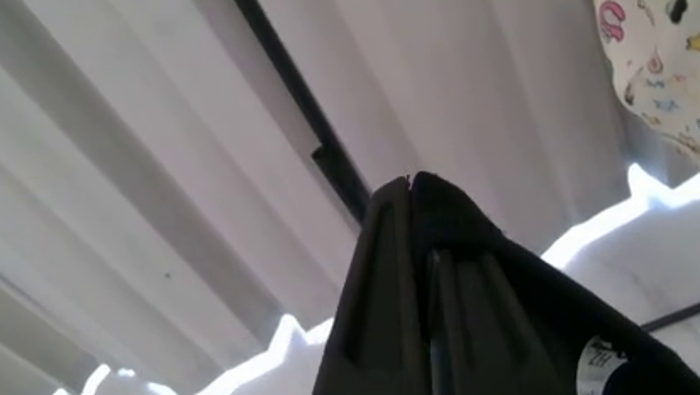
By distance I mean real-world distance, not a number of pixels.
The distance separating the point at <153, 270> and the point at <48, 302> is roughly 25.5 cm.
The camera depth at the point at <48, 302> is 121.7 cm.
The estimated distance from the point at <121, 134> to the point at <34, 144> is 15.0 cm.
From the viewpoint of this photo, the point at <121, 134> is 102.8 cm away.
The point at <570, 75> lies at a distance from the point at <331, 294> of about 69.9 cm.
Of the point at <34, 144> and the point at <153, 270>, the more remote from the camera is the point at <153, 270>.
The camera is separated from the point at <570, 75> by 100.5 cm.
